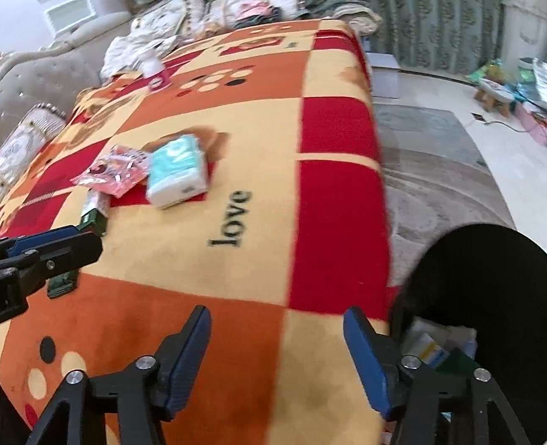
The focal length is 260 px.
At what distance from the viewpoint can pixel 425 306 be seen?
0.248 meters

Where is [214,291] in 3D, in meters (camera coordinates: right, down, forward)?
(-0.039, 0.045, 0.163)

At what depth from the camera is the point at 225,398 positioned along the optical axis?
0.119 m

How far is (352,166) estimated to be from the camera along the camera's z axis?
21.1 centimetres

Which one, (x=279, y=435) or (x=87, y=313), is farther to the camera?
(x=87, y=313)

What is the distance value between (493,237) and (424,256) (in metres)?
0.086

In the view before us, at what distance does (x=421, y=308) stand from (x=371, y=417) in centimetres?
19.4

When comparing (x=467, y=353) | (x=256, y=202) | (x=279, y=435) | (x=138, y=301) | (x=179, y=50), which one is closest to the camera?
(x=279, y=435)

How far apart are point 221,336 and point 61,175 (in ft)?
1.500

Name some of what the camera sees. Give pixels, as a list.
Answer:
- black bin (501, 325)

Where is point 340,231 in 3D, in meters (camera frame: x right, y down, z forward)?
(0.046, 0.006, 0.174)

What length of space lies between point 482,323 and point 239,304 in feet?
0.986

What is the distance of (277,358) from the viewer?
5.09 inches

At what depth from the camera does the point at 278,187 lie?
0.689 feet

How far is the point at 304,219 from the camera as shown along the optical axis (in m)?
0.185

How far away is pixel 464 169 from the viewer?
0.815m

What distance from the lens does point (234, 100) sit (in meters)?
0.340

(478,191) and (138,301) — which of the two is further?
(478,191)
